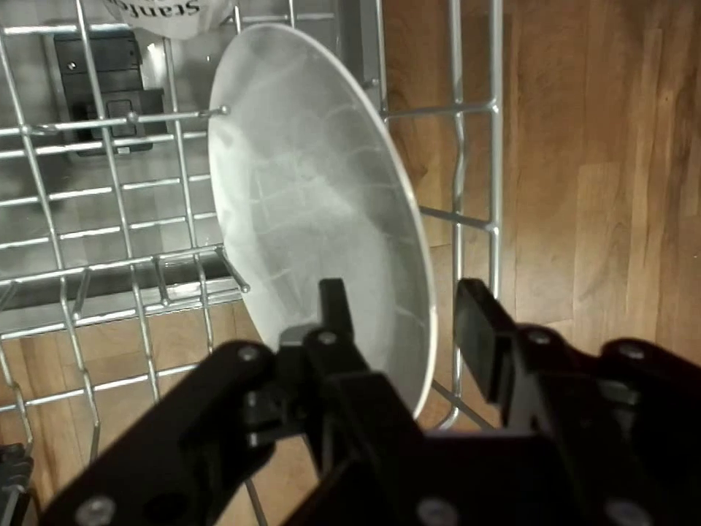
Which of the two, the point at (547, 175) or the point at (325, 364), is further from the camera? Use a full sentence.
Of the point at (547, 175) and the point at (325, 364), the more distant from the viewpoint is the point at (547, 175).
How much distance separates the camera from the point at (424, 499)? Use a full sentence.
Relative to the camera, the point at (424, 499) sits at a depth of 2.8 in.
How do the point at (527, 177) and the point at (62, 275) compare, which is closer to the camera? Use a full sentence.
Comparing the point at (527, 177) with the point at (62, 275), the nearer to the camera is the point at (62, 275).
Compute the depth of the point at (91, 71) in camera coordinates. Use a full sentence.
The scene depth at the point at (91, 71) is 11.1 in.
What is the depth value of the point at (284, 456)? Use a full sentence.
Seen from the camera, the point at (284, 456) lies at a depth of 43.6 in.
I'm wondering how far the point at (325, 364) is from the point at (527, 177). Use a full sentence.
The direct distance between the point at (527, 177) and the point at (325, 364) works out to 42.5 in.
